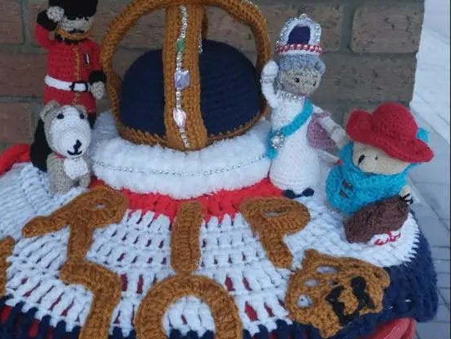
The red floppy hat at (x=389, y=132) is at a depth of 97.6cm.
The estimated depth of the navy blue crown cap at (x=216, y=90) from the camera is 106.6cm.
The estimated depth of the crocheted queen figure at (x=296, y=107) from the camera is 107.4cm.
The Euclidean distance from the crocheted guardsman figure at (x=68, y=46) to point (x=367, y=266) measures 40.5cm.
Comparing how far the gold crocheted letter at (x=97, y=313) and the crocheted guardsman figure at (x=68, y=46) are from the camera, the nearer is the gold crocheted letter.
